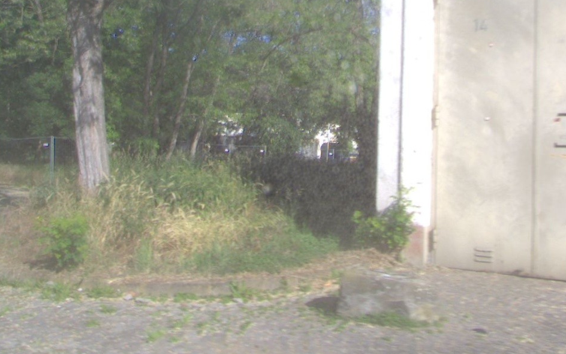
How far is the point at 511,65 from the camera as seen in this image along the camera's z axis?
22.5 ft

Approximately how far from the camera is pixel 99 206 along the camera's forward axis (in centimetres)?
795

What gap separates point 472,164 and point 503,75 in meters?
1.04

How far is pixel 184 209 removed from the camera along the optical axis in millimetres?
8554

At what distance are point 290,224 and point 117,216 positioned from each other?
2.46 m

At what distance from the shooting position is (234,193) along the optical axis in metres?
9.48

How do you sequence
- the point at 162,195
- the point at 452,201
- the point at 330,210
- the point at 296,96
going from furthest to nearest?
1. the point at 296,96
2. the point at 330,210
3. the point at 162,195
4. the point at 452,201

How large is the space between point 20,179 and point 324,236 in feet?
63.8

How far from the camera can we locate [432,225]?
23.9ft

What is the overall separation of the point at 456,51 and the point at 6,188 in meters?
18.3

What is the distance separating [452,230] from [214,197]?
3.38 metres

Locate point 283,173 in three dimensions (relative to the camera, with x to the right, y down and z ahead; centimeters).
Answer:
(-1, -8, 1100)

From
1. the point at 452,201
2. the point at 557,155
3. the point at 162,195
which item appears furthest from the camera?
the point at 162,195

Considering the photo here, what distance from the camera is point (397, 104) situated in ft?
23.9

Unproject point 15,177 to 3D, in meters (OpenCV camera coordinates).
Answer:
(-11.50, 0.01, 24.72)

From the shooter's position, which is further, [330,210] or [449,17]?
[330,210]

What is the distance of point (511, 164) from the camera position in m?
6.90

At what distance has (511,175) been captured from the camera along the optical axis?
22.6 feet

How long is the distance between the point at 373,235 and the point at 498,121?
77.0 inches

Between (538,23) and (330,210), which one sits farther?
(330,210)

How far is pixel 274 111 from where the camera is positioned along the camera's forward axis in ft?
134

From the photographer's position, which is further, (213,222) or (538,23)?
(213,222)

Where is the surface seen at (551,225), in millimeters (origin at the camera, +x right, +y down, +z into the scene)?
(2954, 505, 6741)
